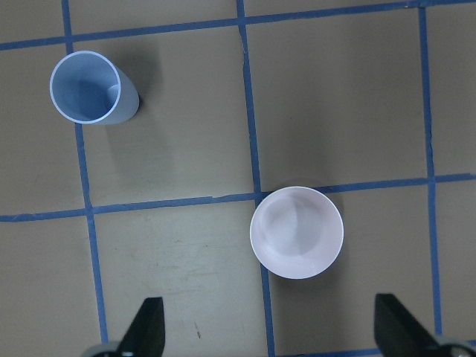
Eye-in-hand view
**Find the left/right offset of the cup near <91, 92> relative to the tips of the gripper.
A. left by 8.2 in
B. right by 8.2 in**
A

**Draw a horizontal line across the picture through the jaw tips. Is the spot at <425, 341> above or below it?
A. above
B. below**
B

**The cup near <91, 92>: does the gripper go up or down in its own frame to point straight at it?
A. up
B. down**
A

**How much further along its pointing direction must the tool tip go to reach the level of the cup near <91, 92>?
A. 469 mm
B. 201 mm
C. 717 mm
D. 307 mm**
D

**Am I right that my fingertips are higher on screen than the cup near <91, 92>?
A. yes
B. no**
B

